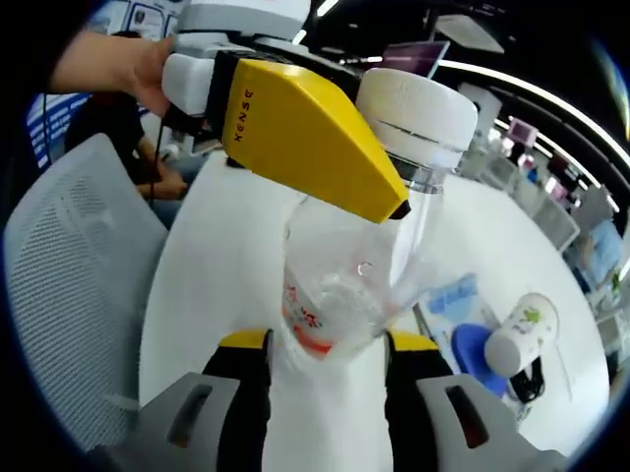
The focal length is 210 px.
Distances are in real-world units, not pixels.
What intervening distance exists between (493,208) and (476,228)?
251 mm

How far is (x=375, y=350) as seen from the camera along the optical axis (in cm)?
16.0

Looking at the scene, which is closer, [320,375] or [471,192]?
[320,375]

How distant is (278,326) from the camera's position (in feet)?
0.533

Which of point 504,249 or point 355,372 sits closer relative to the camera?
point 355,372

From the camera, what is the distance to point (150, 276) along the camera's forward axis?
6.52 inches

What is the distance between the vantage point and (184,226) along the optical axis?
222mm

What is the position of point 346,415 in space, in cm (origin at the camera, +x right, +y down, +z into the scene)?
(1.6, 13.2, 11.5)

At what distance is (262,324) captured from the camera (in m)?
0.161

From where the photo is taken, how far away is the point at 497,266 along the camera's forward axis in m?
0.281

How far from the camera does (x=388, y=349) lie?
89mm

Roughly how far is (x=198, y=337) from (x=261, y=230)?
144mm

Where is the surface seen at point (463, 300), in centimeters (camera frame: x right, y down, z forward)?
(16.7, 7.2, 20.4)

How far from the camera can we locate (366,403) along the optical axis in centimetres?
12.4

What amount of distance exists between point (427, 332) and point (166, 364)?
0.240 m

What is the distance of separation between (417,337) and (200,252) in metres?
0.217

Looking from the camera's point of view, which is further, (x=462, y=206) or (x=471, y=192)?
(x=471, y=192)
